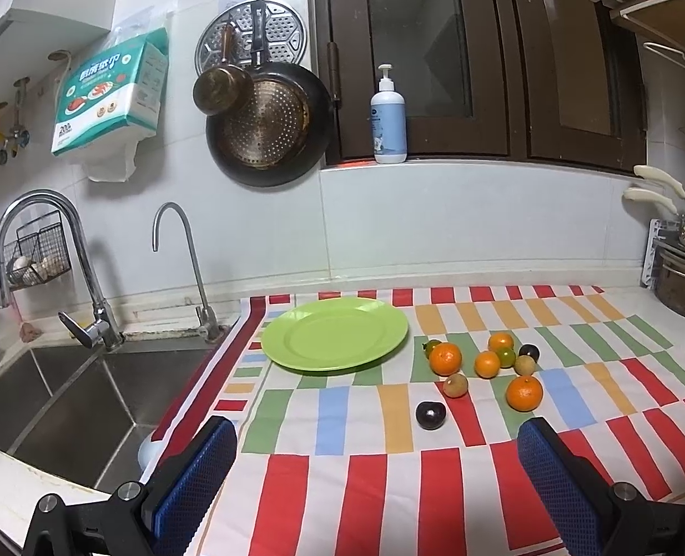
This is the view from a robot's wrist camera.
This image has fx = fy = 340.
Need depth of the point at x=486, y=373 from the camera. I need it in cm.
36.7 centimeters.
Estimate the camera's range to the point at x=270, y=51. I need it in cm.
50.7 centimeters.
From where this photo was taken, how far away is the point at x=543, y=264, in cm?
59.8 centimeters.
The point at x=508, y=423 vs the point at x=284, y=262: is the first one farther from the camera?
No.
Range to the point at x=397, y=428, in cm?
31.8 centimeters.
